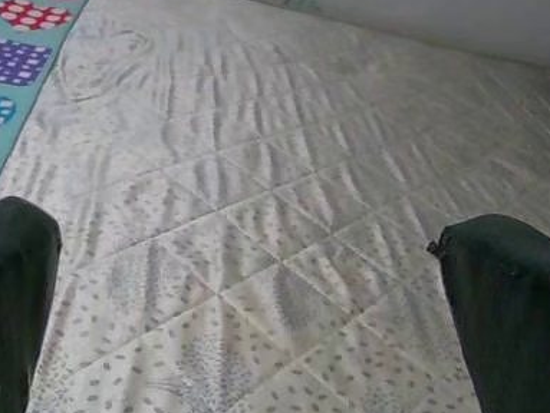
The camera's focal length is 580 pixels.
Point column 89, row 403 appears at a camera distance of 436 millimetres.
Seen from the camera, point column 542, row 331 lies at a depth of 79 millimetres.
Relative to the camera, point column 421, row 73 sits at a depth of 1277 millimetres.
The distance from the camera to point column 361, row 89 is 1109 millimetres.
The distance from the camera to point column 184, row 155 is 752 millimetres.
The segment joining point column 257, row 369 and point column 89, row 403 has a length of 149 millimetres.
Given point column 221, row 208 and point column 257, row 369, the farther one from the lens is point column 221, row 208.
